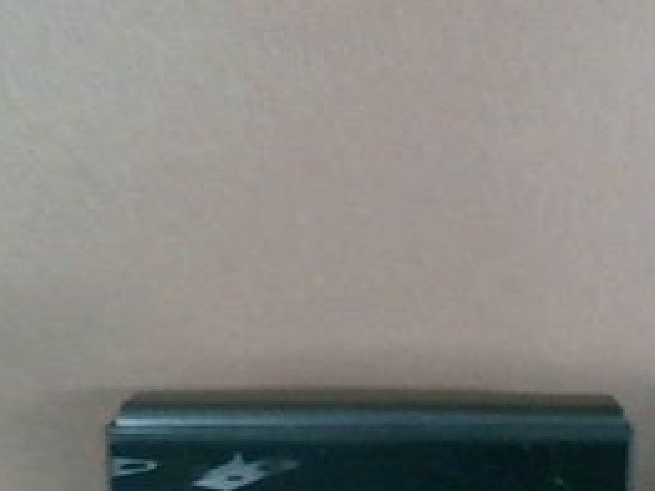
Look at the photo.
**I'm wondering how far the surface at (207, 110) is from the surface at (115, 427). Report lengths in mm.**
roughly 52 mm

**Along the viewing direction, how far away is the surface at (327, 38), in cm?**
It's about 15.6 cm away.

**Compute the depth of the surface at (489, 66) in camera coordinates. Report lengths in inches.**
It's about 6.1 in away.

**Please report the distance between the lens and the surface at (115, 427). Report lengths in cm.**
Roughly 13.6 cm.

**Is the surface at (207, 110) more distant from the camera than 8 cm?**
Yes.

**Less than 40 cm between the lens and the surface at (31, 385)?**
Yes.

